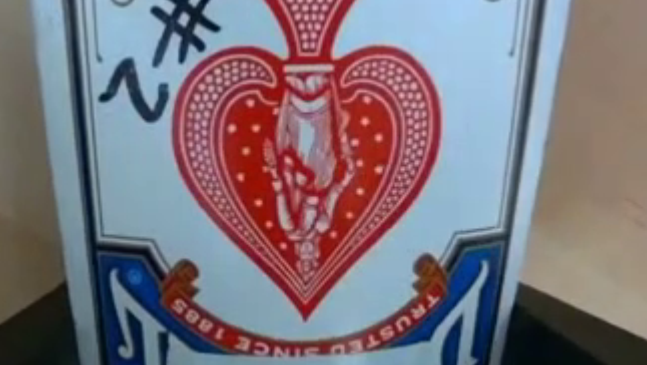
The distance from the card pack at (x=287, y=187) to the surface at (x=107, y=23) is 2.7 cm.
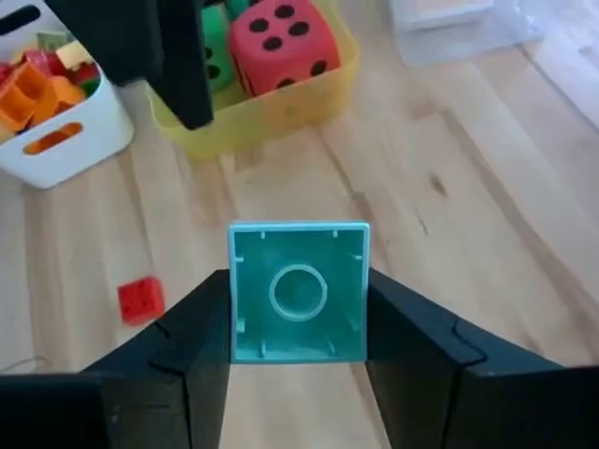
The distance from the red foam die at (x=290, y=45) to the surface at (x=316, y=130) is 8.7 cm.
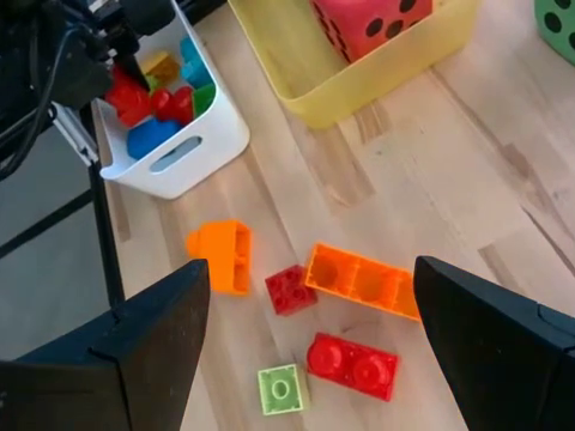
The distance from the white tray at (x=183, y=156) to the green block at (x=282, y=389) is 21.9 cm.
